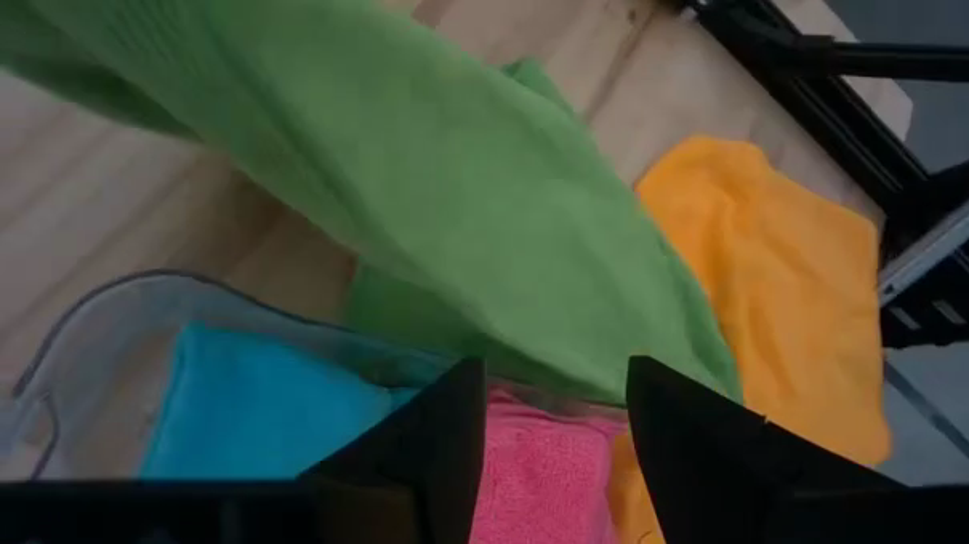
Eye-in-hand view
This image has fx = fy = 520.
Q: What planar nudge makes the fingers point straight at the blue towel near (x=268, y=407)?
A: 114 millimeters to the left, 63 millimeters down.
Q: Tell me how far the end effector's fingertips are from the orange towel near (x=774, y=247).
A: 402 millimeters.
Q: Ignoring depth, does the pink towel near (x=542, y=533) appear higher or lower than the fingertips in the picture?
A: Lower.
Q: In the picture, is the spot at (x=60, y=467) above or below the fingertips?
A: Below.
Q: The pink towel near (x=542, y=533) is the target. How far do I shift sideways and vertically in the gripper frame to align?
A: 2 millimeters to the right, 128 millimeters down.
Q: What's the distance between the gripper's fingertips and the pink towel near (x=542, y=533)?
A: 155 millimeters.
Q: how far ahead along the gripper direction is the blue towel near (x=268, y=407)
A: 90 millimeters.
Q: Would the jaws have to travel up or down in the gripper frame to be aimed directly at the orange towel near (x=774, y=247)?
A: Down.
